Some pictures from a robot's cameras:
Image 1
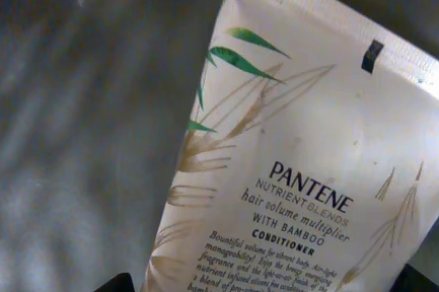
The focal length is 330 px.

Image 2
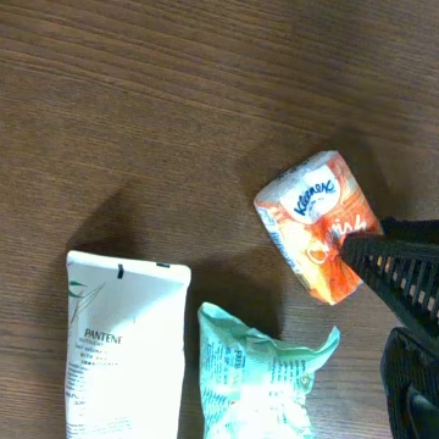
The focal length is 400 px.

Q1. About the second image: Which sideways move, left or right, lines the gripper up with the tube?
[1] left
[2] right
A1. [1]

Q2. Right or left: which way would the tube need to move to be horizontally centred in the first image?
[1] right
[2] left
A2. [2]

